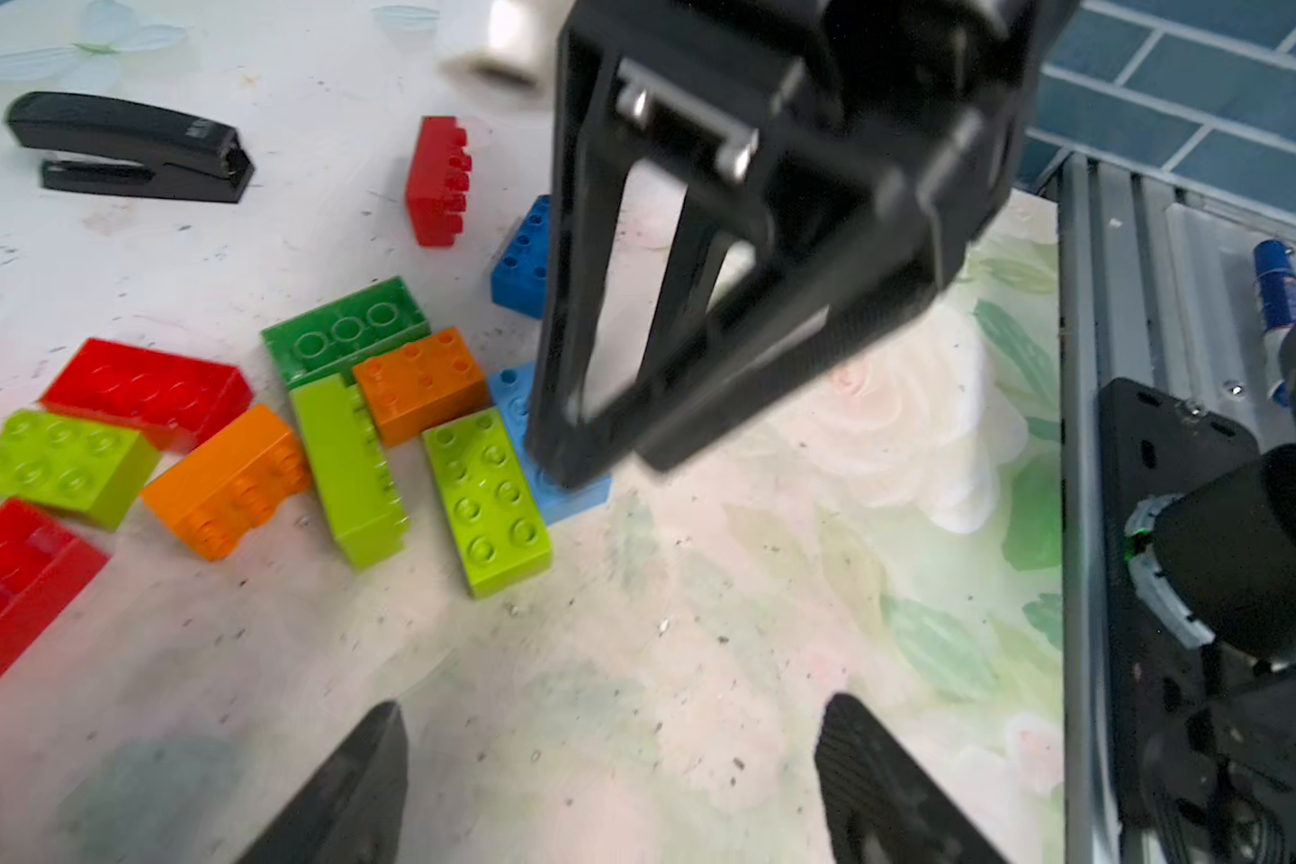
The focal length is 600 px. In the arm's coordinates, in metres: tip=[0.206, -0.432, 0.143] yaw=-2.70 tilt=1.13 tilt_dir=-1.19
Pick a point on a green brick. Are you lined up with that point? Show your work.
Green brick: at (499, 532)
Spot straight below the gripper: (569, 787)
Offset right in the picture ≈ -0.030 m
Offset up in the picture ≈ 0.072 m
Picture right, in the arm's axes = (cos(yaw), sin(yaw)) = (cos(-2.70), sin(-2.70)) = (-0.904, -0.427)
Picture up, in the arm's axes = (-sin(yaw), cos(yaw)) = (0.427, -0.904)
Move = offset right × picture right + offset up × picture up = -0.030 × (-0.904, -0.427) + 0.072 × (0.427, -0.904) = (0.058, -0.052) m
Goal = tip + move = (0.206, -0.432) + (0.058, -0.052) = (0.264, -0.484) m
Distance to move = √(0.058² + (-0.052)²) = 0.078 m
Lined up (within 0.02 m)? 0.078 ≥ 0.02, so no
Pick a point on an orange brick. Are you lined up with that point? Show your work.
Orange brick: at (222, 490)
Spot straight below the gripper: (569, 787)
Offset right in the picture ≈ -0.127 m
Offset up in the picture ≈ 0.079 m
Picture right, in the arm's axes = (cos(yaw), sin(yaw)) = (cos(-2.70), sin(-2.70)) = (-0.904, -0.427)
Picture up, in the arm's axes = (-sin(yaw), cos(yaw)) = (0.427, -0.904)
Move = offset right × picture right + offset up × picture up = -0.127 × (-0.904, -0.427) + 0.079 × (0.427, -0.904) = (0.149, -0.017) m
Goal = tip + move = (0.206, -0.432) + (0.149, -0.017) = (0.355, -0.449) m
Distance to move = √(0.149² + (-0.017)²) = 0.150 m
Lined up (within 0.02 m)? 0.150 ≥ 0.02, so no
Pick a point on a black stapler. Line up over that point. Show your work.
Black stapler: at (175, 157)
Spot straight below the gripper: (569, 787)
Offset right in the picture ≈ -0.212 m
Offset up in the picture ≈ 0.249 m
Picture right, in the arm's axes = (cos(yaw), sin(yaw)) = (cos(-2.70), sin(-2.70)) = (-0.904, -0.427)
Picture up, in the arm's axes = (-sin(yaw), cos(yaw)) = (0.427, -0.904)
Move = offset right × picture right + offset up × picture up = -0.212 × (-0.904, -0.427) + 0.249 × (0.427, -0.904) = (0.298, -0.135) m
Goal = tip + move = (0.206, -0.432) + (0.298, -0.135) = (0.504, -0.567) m
Distance to move = √(0.298² + (-0.135)²) = 0.327 m
Lined up to begin with (within 0.02 m)? 0.327 ≥ 0.02, so no
